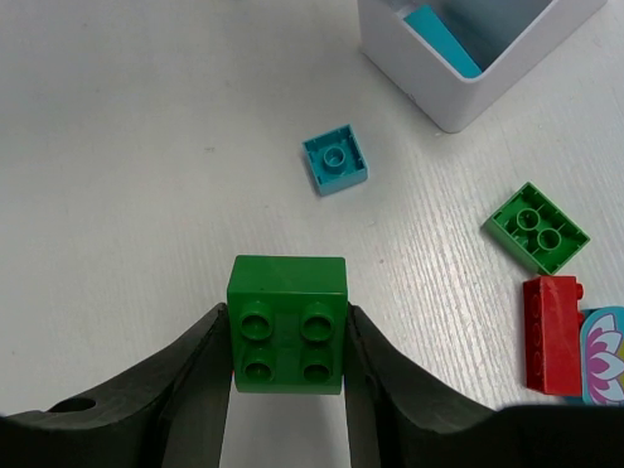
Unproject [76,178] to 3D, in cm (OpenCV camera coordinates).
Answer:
(-16.7, -3.9, 34.9)

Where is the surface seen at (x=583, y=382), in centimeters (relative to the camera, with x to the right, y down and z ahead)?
(14.2, 7.8, 25.3)

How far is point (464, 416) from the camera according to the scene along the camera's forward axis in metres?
0.070

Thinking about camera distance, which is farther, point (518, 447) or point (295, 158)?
point (295, 158)

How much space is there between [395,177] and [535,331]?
125mm

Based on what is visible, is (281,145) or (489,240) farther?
(281,145)

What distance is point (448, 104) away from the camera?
289 mm

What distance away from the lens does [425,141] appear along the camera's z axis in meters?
0.323

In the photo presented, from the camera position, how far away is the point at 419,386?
0.086m

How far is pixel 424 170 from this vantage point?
31.9cm

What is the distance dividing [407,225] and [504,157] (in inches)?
2.95

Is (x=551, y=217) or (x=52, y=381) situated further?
(x=52, y=381)

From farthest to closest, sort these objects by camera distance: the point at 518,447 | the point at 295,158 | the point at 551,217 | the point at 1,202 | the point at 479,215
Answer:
the point at 1,202 > the point at 295,158 > the point at 479,215 > the point at 551,217 > the point at 518,447

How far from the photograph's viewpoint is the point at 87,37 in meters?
0.372

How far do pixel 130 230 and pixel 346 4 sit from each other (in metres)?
0.215

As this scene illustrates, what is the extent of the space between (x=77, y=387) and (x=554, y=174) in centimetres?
33.5

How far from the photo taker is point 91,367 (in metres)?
0.320

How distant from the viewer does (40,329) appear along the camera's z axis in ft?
1.082

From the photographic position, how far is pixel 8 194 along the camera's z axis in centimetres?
35.4

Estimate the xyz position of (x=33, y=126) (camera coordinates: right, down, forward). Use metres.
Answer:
(-0.204, -0.078, 0.362)

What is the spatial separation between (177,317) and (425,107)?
0.684ft

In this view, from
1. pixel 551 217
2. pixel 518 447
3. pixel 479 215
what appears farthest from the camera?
pixel 479 215
